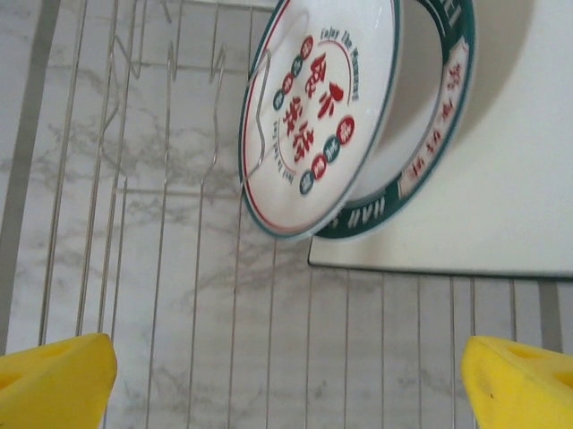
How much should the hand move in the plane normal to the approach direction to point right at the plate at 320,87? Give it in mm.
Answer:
To center the plate at 320,87 on the tool axis, the gripper moves 19 mm right and 54 mm up.
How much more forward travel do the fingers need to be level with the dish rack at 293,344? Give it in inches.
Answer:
The forward offset of the dish rack at 293,344 from the gripper's fingertips along the gripper's pointing direction is 6.2 in.
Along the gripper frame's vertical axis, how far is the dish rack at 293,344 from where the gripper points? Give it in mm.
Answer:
For the arm to point straight at the dish rack at 293,344, its up/down shift in the gripper frame is 152 mm down.
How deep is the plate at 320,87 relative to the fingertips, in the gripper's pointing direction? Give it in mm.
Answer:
The fingertips would draw even with the plate at 320,87 after a forward move of 165 mm.
